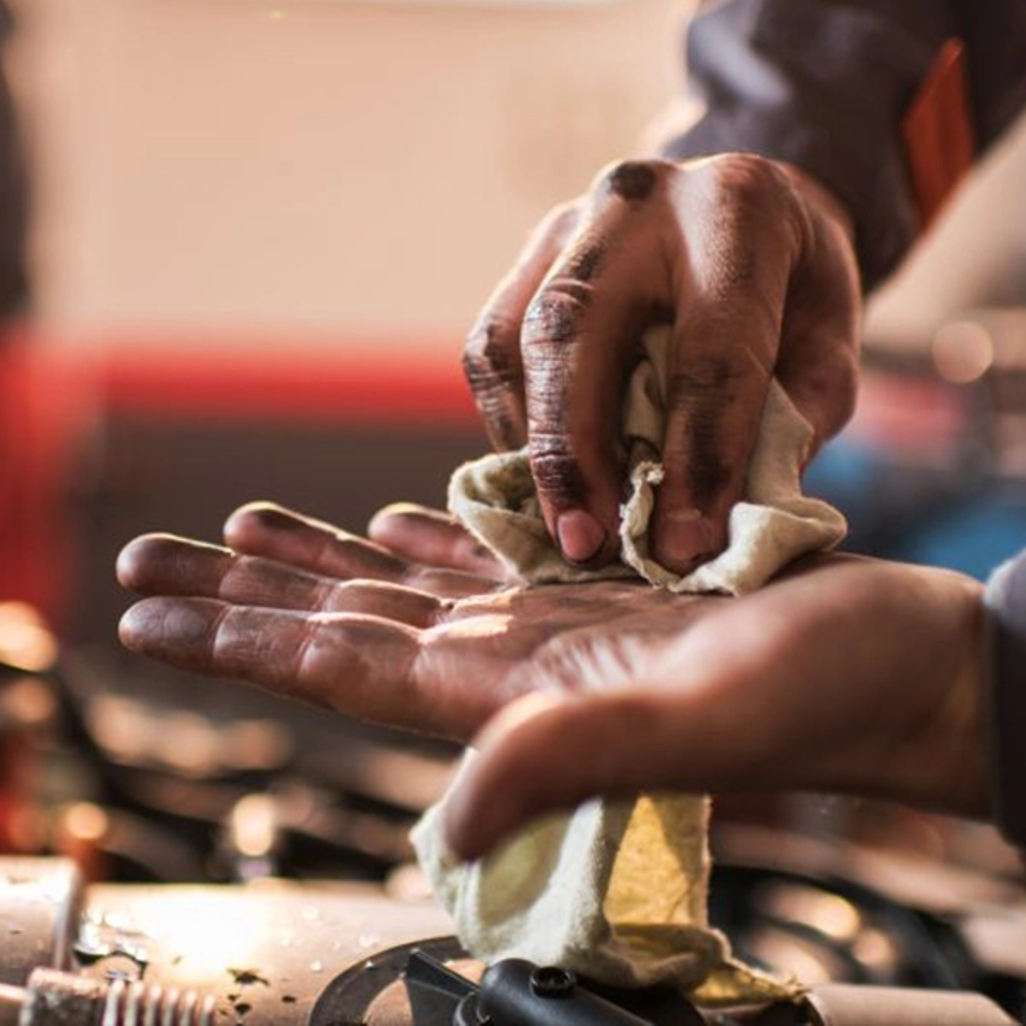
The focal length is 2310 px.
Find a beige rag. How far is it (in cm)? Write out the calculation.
Position in the image: (654, 838)
Opposite edges: (582, 972), (669, 336)
Span in the image = √((669 − 582)² + (972 − 336)²) = 642 px
Real span ≈ 14.0 cm
Depth = focal length × real span ÷ span in the image = 2310 × 14.0 ÷ 642 = 50.4 cm
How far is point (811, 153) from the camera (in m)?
0.682
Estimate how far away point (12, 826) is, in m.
0.708
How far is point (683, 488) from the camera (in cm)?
50.9
